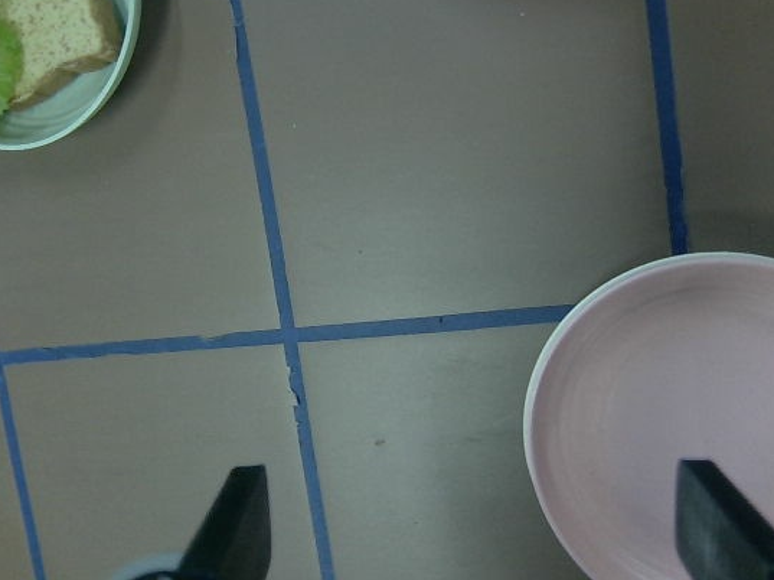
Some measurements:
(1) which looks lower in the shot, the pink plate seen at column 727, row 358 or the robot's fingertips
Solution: The robot's fingertips
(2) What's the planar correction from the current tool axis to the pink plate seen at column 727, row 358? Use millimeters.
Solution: Right by 155mm / down by 31mm
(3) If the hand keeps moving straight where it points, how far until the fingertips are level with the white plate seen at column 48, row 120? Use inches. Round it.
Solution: 12in
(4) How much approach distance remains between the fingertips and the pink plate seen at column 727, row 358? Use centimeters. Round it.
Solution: 20cm
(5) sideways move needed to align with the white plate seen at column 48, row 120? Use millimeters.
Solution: Left by 264mm
